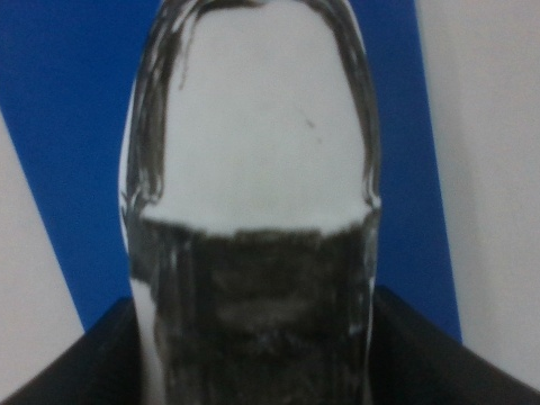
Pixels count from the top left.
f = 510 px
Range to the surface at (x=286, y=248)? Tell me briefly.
Maybe 8.5 cm.

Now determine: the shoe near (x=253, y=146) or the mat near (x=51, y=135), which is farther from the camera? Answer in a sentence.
That would be the mat.

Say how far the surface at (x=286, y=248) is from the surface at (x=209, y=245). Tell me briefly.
~1.3 cm

